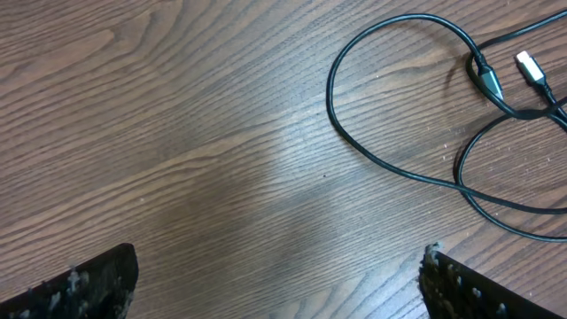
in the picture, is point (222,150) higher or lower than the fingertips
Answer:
Higher
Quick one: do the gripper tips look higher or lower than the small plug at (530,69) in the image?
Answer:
Lower
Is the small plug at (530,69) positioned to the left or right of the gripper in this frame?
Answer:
Right
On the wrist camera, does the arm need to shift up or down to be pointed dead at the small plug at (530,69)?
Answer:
Up
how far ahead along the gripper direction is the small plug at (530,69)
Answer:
7.5 inches
